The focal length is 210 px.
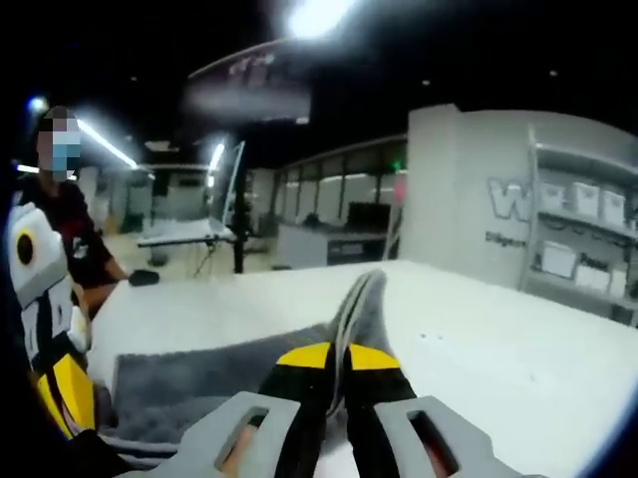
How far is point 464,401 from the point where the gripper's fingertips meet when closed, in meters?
0.205

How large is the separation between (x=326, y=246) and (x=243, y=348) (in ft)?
6.487

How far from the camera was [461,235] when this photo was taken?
2.160m

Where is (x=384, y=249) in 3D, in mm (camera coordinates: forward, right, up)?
(2739, 684, -10)

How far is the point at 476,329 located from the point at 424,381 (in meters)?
0.230

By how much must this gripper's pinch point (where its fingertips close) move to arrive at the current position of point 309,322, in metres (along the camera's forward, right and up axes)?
(0.243, -0.053, -0.080)

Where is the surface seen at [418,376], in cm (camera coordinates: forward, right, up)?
(23.1, 11.6, -17.4)

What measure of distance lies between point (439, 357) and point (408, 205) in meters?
2.525

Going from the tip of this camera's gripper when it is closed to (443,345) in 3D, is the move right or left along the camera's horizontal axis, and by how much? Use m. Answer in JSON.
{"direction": "right", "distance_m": 0.183}

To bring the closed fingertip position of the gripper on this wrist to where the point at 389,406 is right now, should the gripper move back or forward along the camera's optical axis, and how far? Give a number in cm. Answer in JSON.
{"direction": "back", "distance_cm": 7.1}

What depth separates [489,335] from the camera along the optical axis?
1.052 feet

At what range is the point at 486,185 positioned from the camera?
189.5 centimetres

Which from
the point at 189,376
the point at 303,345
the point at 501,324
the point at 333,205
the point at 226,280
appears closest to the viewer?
the point at 189,376

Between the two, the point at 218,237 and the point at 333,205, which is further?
the point at 333,205

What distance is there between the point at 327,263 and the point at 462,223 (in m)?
1.644

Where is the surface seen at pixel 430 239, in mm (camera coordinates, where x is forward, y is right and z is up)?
(2384, 1188, 112)

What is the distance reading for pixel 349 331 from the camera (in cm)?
10.9

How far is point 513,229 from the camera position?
1.700m

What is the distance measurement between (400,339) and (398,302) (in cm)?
17.3

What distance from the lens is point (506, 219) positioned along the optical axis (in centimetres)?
176.1

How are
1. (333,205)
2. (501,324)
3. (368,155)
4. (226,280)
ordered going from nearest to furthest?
(501,324), (226,280), (368,155), (333,205)

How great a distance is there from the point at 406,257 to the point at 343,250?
86.3cm

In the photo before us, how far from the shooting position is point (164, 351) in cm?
20.1

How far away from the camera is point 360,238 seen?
8.194 feet

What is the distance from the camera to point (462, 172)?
6.801ft

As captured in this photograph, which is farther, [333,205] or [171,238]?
[333,205]

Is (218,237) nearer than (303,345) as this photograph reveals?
No
